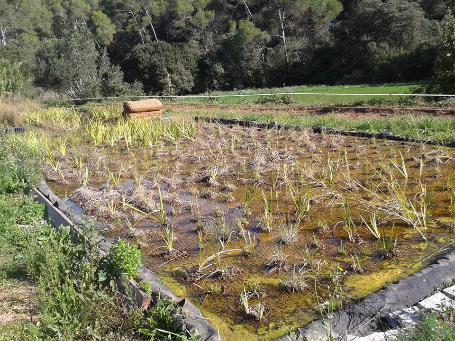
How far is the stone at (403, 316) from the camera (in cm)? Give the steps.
Opposite edges: (387, 321), (421, 312)
Physical size: about 19.4 cm
Size in the image = sqrt((421 - 387)^2 + (321 - 312)^2) = 35 px
Focal length: about 360 px
Distance from the camera = focal length * physical size / size in the image = 360 * 19.4 / 35 = 199.5 cm
